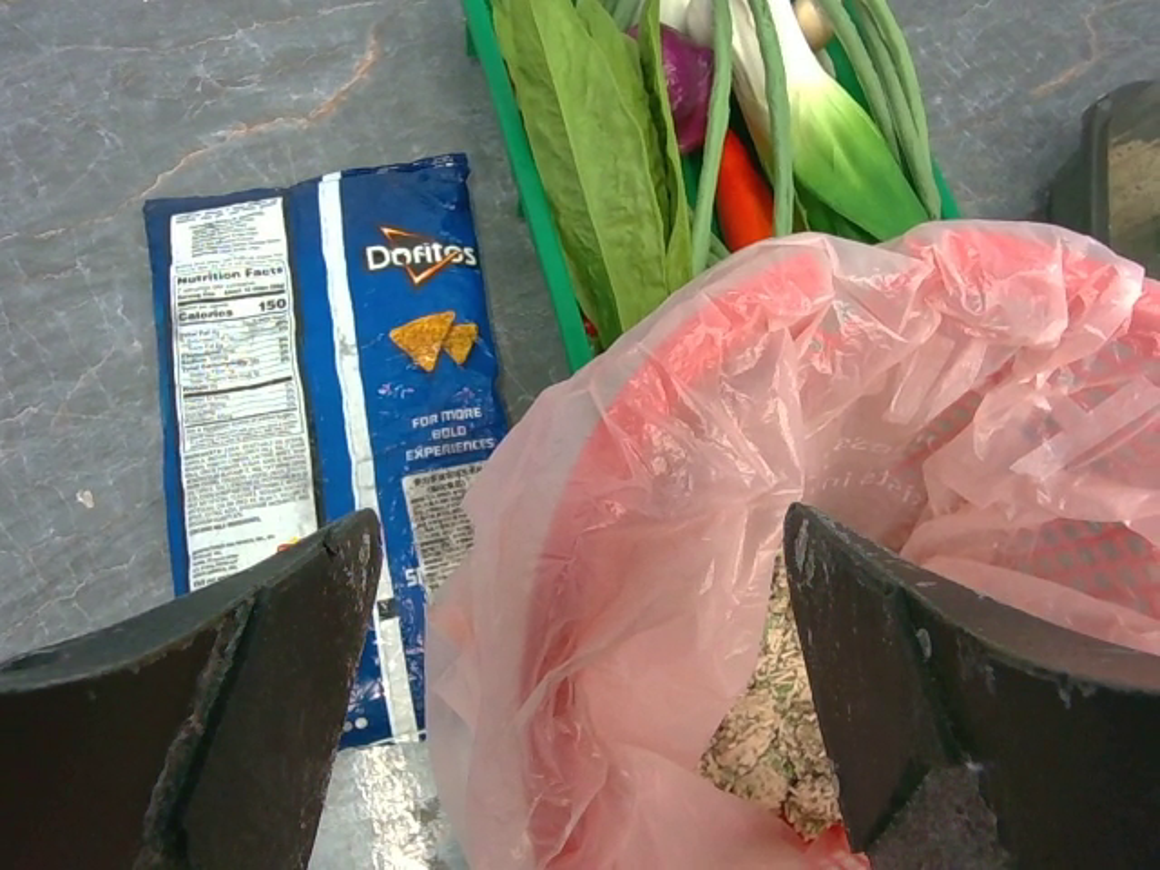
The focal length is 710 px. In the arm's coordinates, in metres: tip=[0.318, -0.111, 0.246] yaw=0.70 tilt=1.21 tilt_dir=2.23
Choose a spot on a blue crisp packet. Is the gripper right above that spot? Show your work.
Blue crisp packet: at (323, 330)
Where the gripper would land: (576, 537)
Gap right in the picture ≈ -0.113 m
Gap up in the picture ≈ 0.144 m
Picture right, in the arm's axes = (cos(yaw), sin(yaw)) = (cos(0.70), sin(0.70)) = (0.765, 0.644)
Picture up, in the arm's axes = (-sin(yaw), cos(yaw)) = (-0.644, 0.765)
Move = gap right × picture right + gap up × picture up = -0.113 × (0.765, 0.644) + 0.144 × (-0.644, 0.765) = (-0.179, 0.037) m
Goal = tip + move = (0.318, -0.111) + (-0.179, 0.037) = (0.139, -0.074) m
Distance to move = √((-0.179)² + 0.037²) = 0.183 m
Lined up (within 0.02 m)? 0.183 ≥ 0.02, so no
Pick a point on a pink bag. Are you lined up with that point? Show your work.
Pink bag: at (948, 388)
Where the gripper would land: (576, 537)
Gap right in the picture ≈ 0.131 m
Gap up in the picture ≈ 0.062 m
Picture right, in the arm's axes = (cos(yaw), sin(yaw)) = (cos(0.70), sin(0.70)) = (0.765, 0.644)
Picture up, in the arm's axes = (-sin(yaw), cos(yaw)) = (-0.644, 0.765)
Move = gap right × picture right + gap up × picture up = 0.131 × (0.765, 0.644) + 0.062 × (-0.644, 0.765) = (0.060, 0.132) m
Goal = tip + move = (0.318, -0.111) + (0.060, 0.132) = (0.378, 0.021) m
Distance to move = √(0.060² + 0.132²) = 0.145 m
Lined up (within 0.02 m)? 0.145 ≥ 0.02, so no
